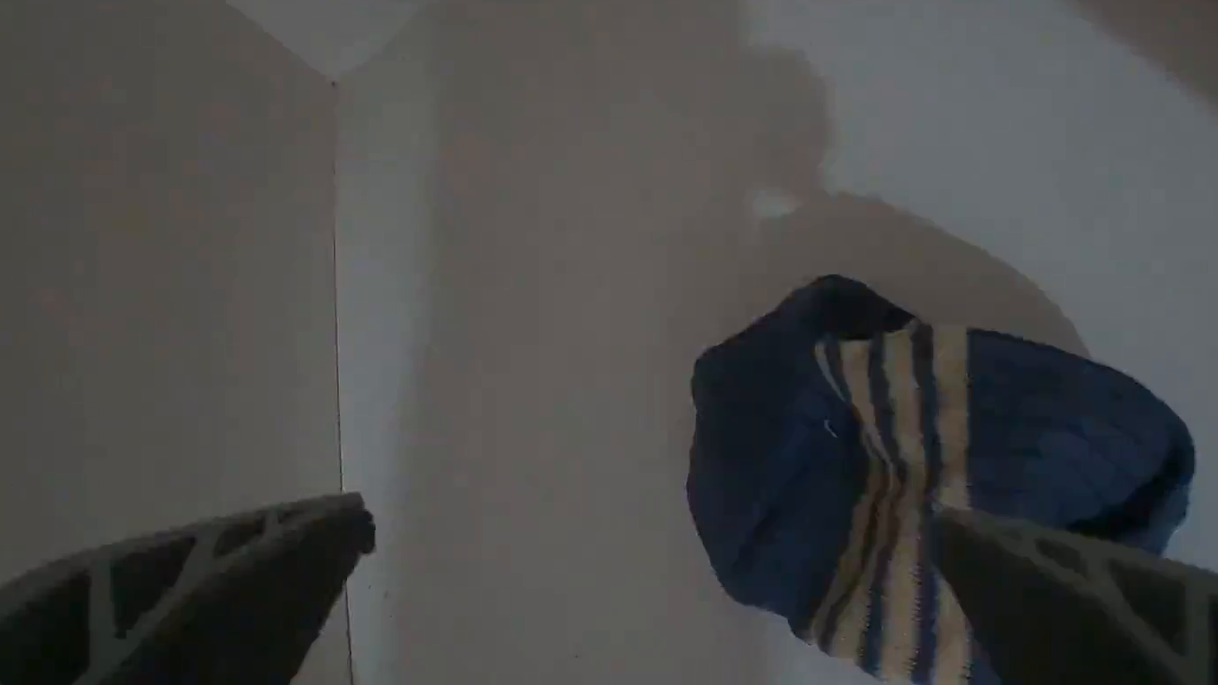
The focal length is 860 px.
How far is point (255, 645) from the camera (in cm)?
8.5
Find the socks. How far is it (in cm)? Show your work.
Pixel: (907, 476)
Edges: (863, 672), (977, 329)
Size in pixels = √((977 - 863)² + (672 - 329)²) = 361 px
Real size ≈ 8.3 cm
Depth = focal length × real size / size in pixels = 860 × 8.3 / 361 = 19.8 cm
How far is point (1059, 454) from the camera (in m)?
0.174
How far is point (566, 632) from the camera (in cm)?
28.8
